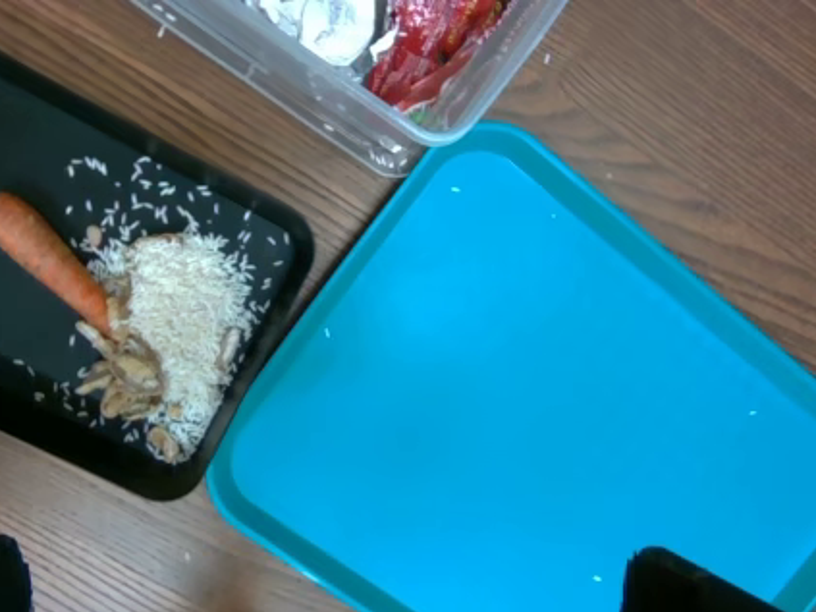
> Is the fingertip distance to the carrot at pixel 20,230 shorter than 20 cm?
No
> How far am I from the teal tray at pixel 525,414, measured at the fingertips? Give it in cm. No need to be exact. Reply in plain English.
The teal tray at pixel 525,414 is located 34 cm from the end effector's fingertips.
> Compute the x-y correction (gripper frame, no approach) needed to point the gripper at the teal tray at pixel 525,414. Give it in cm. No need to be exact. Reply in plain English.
The in-plane displacement from the gripper axis to the teal tray at pixel 525,414 amounts to 13 cm to the right and 15 cm down.
